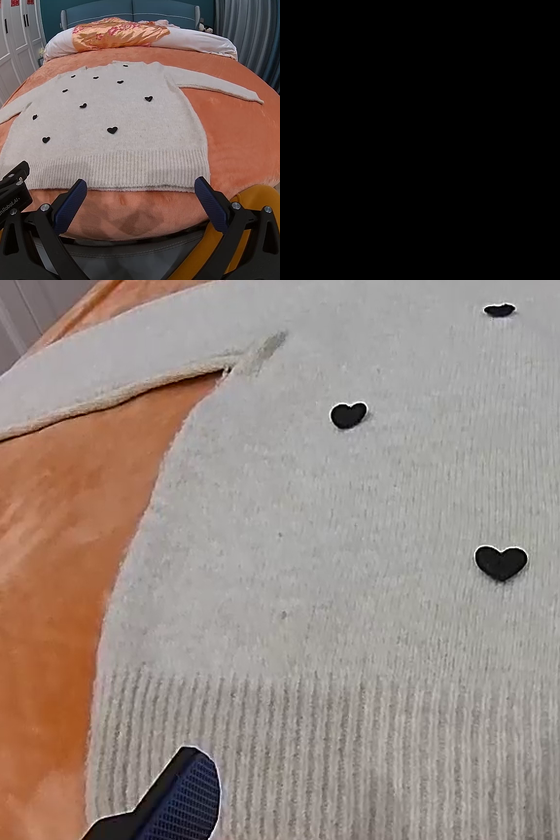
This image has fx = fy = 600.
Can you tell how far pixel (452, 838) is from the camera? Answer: 16.0 centimeters
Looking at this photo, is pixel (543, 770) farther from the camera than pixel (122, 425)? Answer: No
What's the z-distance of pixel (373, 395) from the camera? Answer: 30.7 centimeters
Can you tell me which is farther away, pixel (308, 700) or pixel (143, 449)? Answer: Pixel (143, 449)
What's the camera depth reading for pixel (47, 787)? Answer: 22.7 centimeters
